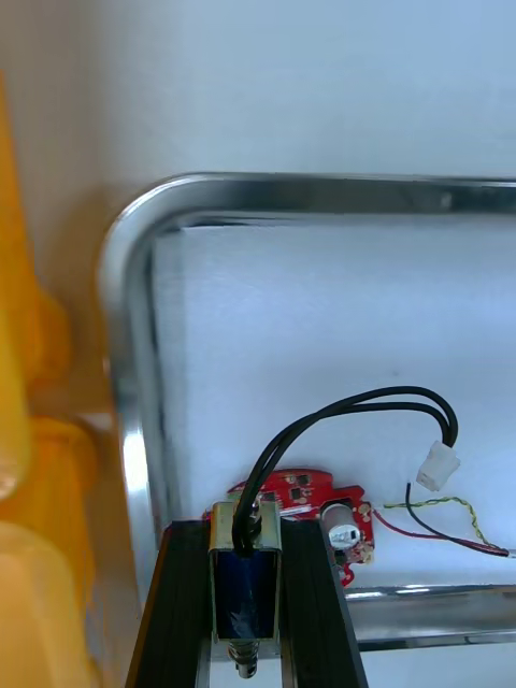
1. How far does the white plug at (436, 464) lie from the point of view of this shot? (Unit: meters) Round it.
0.22 meters from the camera.
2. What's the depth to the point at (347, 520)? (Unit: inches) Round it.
The point at (347, 520) sits about 8 inches away.
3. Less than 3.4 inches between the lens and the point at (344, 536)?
no
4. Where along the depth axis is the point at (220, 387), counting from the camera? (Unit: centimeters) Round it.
The point at (220, 387) sits about 19 centimeters away.
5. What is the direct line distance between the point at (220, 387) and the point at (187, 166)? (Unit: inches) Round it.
Straight line: 4 inches.
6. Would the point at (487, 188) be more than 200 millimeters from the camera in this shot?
no
